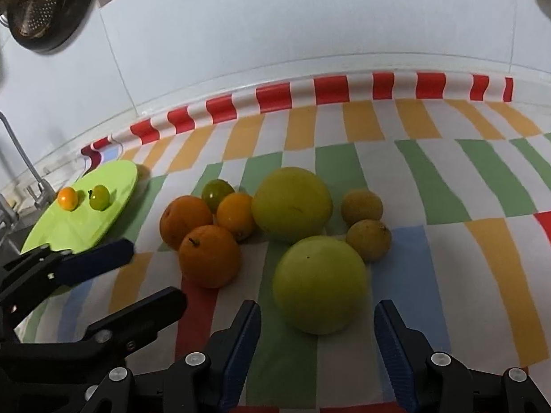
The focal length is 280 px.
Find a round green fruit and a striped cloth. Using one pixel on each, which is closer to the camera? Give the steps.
Round green fruit: at (321, 276), depth ≈ 12.1 cm
Striped cloth: at (518, 260), depth ≈ 15.0 cm
Depths: 12.1 < 15.0
Closer to the camera: round green fruit
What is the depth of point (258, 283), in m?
0.168
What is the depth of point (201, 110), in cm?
32.6
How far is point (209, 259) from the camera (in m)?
0.149
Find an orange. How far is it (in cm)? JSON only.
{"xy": [210, 254], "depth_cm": 14.9}
